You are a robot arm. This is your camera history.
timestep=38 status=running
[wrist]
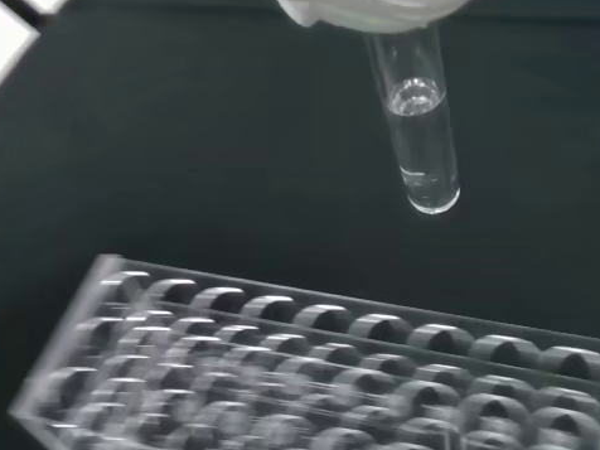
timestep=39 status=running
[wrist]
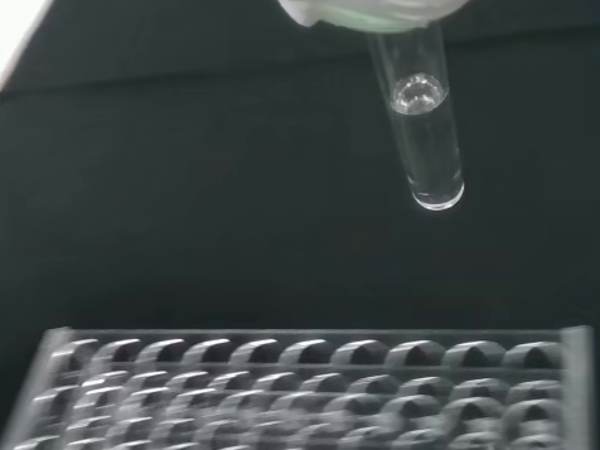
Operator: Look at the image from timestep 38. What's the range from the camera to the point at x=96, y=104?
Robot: 54.2 centimeters
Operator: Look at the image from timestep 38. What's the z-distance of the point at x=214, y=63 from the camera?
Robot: 54.6 centimeters
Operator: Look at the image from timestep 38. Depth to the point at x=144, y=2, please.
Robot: 61.1 centimeters
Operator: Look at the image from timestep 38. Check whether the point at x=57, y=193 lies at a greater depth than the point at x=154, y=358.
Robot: yes
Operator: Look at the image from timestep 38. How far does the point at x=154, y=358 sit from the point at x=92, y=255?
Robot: 8.8 centimeters
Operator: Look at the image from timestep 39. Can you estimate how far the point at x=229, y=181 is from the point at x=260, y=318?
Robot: 11.6 centimeters
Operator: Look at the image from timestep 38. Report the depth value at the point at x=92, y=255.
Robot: 45.3 centimeters
